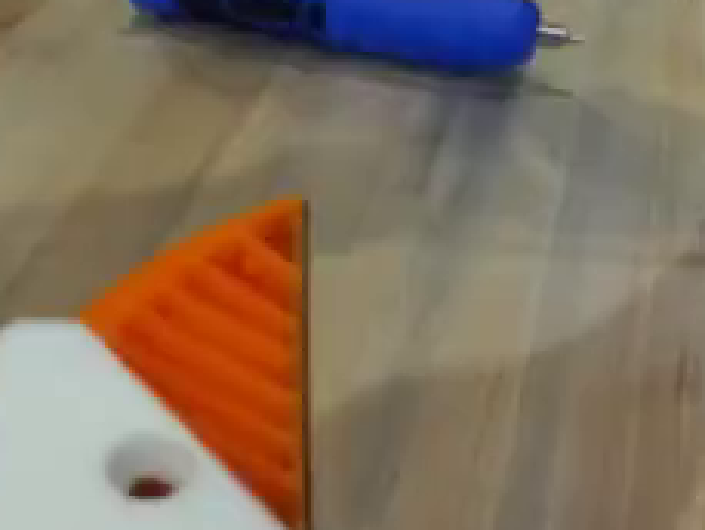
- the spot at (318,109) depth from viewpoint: 52.2 centimetres
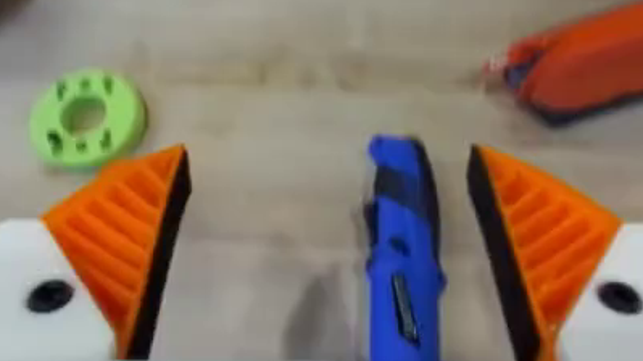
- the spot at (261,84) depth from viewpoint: 50.1 centimetres
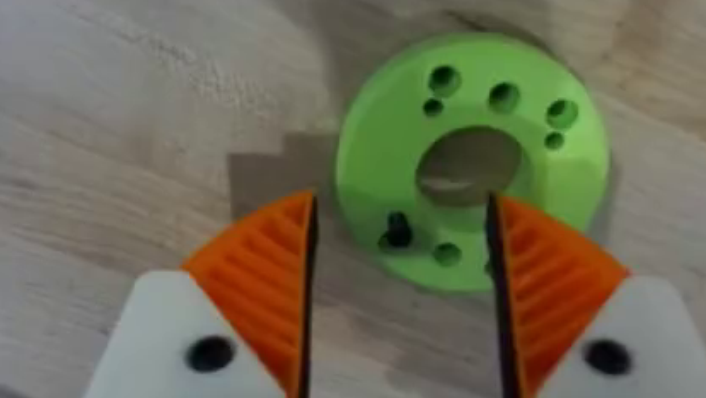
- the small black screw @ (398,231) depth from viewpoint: 20.6 centimetres
